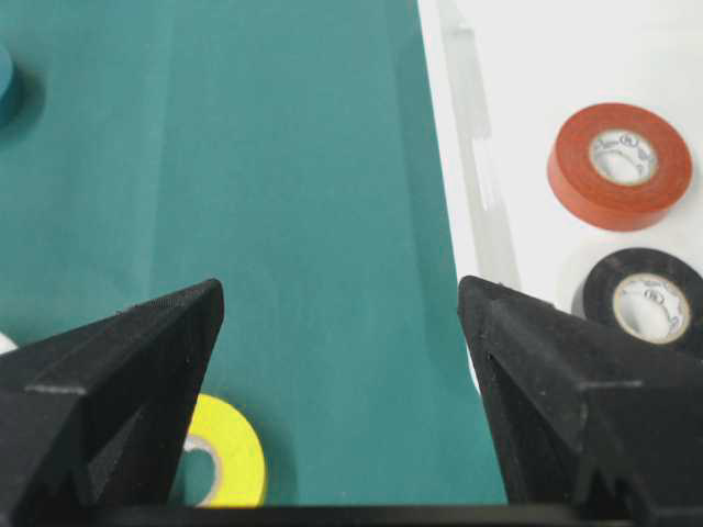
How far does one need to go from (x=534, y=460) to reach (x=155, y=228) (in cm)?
29.4

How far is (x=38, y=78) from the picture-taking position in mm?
418

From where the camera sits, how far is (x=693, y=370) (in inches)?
3.74

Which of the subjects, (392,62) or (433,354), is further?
(392,62)

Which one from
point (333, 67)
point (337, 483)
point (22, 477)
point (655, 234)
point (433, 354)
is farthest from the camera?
point (333, 67)

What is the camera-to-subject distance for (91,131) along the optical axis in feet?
1.32

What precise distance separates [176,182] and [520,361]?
0.31m

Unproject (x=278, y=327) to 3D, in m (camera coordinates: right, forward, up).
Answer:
(-0.034, 0.354, -0.027)

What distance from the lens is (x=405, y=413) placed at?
1.104ft

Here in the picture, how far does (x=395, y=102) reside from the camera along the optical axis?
0.41 meters

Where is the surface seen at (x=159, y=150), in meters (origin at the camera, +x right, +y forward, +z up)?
(-0.104, 0.398, 0.069)

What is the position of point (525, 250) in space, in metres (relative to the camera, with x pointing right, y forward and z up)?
(0.093, 0.374, 0.012)

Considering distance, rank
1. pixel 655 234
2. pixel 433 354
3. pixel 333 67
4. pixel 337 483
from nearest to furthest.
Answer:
pixel 337 483, pixel 433 354, pixel 655 234, pixel 333 67

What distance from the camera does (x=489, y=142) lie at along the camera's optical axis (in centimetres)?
40.3

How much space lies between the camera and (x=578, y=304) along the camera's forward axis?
35.4 centimetres

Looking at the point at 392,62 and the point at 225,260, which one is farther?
the point at 392,62

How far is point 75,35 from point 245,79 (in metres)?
0.11

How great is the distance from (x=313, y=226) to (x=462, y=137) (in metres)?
0.09

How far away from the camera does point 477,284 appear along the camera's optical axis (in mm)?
144

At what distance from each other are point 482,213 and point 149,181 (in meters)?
0.18

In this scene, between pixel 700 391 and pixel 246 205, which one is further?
pixel 246 205

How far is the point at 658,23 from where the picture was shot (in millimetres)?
444

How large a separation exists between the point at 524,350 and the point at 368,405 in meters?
0.23
